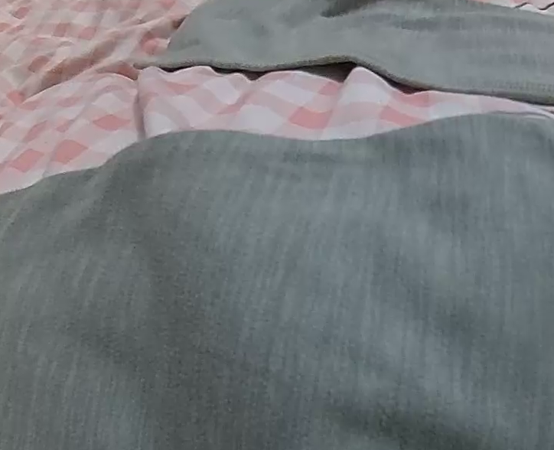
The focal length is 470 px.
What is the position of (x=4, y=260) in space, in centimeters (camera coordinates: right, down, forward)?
(-9.2, 0.5, 13.9)

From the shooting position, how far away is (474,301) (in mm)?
95

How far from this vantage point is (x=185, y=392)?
0.10 meters

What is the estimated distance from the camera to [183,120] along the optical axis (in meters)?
0.18

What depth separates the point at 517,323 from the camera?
0.09 metres

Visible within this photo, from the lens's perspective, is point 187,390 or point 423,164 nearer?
point 187,390

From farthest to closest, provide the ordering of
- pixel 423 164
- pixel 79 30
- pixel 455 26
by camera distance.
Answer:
1. pixel 79 30
2. pixel 455 26
3. pixel 423 164

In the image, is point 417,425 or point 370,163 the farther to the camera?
point 370,163

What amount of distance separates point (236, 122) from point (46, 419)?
0.12m

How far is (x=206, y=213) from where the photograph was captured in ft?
0.41

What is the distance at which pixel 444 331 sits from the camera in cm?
9.2

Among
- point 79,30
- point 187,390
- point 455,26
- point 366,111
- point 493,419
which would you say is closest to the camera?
point 493,419

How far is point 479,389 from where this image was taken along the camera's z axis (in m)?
0.08

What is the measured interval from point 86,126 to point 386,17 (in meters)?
0.21

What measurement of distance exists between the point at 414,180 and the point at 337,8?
0.849 ft

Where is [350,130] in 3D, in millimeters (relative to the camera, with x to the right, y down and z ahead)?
(24, -33, 160)

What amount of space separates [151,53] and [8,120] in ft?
0.37

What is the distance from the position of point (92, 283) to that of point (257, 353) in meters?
0.06

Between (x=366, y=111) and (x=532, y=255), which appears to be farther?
(x=366, y=111)

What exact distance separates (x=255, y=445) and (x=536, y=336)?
6.4 centimetres

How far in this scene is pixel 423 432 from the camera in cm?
8.1

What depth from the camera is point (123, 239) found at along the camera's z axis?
13.1 cm

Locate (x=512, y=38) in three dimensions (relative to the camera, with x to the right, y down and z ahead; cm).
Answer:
(12.8, -11.9, 23.8)
